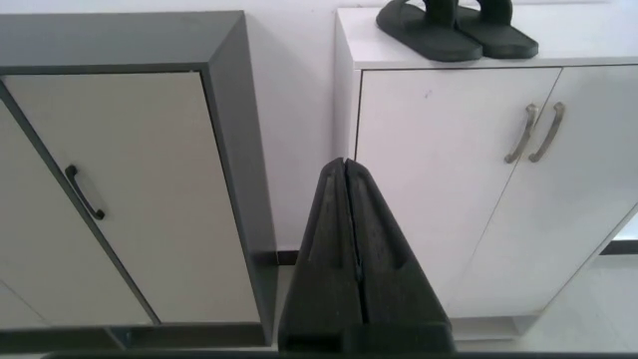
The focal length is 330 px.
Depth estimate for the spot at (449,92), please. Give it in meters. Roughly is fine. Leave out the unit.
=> 0.28
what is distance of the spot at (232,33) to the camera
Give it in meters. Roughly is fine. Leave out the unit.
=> 0.35
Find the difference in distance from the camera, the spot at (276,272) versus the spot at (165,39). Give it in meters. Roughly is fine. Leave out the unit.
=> 0.40
